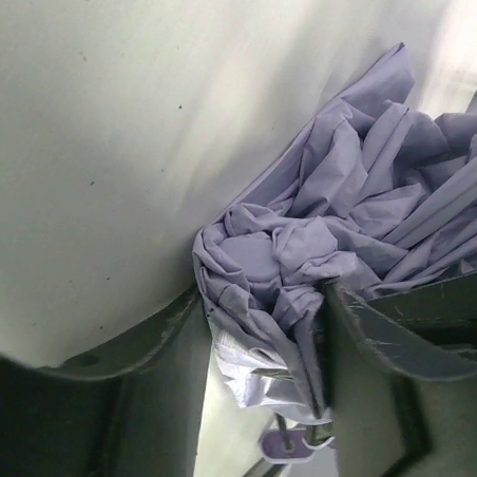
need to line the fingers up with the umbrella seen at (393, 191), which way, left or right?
right
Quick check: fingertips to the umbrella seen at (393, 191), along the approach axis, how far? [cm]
6.1 cm
